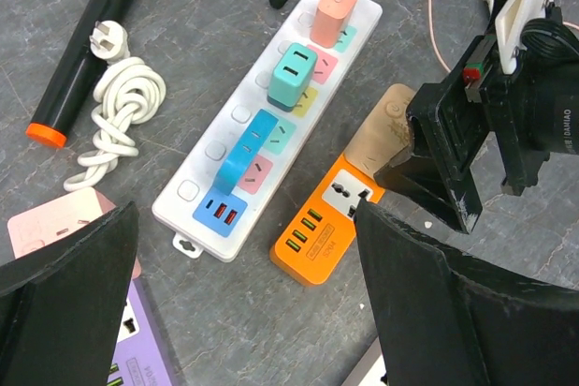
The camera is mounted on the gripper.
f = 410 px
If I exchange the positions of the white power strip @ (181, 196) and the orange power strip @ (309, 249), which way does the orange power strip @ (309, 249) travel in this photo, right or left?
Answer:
left
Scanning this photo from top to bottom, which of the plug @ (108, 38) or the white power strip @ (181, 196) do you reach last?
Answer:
the white power strip
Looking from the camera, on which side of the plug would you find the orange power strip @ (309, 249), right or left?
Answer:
right
